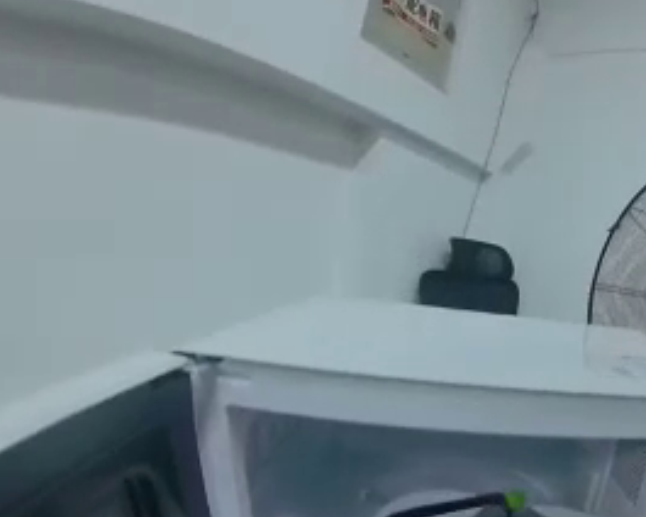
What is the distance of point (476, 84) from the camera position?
4.748ft

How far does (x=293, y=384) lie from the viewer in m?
0.207

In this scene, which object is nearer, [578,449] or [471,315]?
[578,449]

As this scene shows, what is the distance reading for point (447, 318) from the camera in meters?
0.371

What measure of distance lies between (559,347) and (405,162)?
117.8 centimetres

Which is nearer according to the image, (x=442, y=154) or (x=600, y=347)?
(x=600, y=347)

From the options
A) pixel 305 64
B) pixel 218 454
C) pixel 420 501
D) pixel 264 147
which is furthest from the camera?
pixel 264 147

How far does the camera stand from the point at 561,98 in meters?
1.428

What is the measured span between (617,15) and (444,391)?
2035mm

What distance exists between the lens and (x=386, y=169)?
51.40 inches

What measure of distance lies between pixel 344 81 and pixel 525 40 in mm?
1196

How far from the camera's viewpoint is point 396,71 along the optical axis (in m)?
1.184

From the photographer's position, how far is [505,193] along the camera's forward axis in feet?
5.190

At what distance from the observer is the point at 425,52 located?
4.189ft

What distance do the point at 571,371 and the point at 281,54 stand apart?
3.273 feet

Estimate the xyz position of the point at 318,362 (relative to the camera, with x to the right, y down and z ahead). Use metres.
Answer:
(-0.005, 0.056, 0.207)

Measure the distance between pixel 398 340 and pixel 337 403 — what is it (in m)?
0.082

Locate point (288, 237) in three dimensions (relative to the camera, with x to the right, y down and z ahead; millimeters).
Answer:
(-102, -62, 1194)

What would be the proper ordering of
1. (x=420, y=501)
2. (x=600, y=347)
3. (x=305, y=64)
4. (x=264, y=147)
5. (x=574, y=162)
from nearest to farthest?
1. (x=600, y=347)
2. (x=420, y=501)
3. (x=305, y=64)
4. (x=264, y=147)
5. (x=574, y=162)

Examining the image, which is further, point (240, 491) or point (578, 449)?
point (578, 449)

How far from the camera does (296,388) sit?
0.207 m

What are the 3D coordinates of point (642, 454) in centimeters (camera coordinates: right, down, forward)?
(20.7, 13.5, 16.0)

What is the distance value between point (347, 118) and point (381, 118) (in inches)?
4.70
